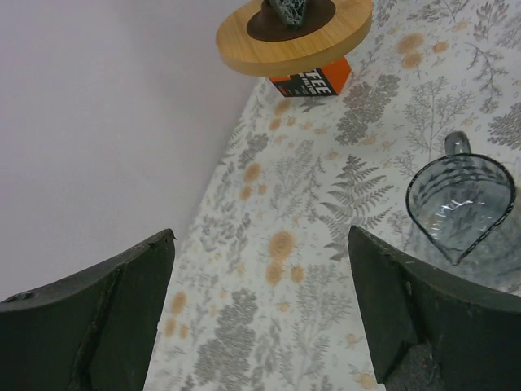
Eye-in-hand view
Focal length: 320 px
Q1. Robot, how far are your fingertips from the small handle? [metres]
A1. roughly 0.226 m

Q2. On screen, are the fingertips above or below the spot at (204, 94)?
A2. below

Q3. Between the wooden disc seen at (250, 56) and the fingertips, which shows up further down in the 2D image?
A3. the fingertips

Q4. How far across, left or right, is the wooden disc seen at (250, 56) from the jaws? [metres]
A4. 0.008 m left

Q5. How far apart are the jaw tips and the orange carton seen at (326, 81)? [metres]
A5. roughly 0.432 m

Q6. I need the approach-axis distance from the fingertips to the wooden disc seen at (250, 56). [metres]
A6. roughly 0.140 m

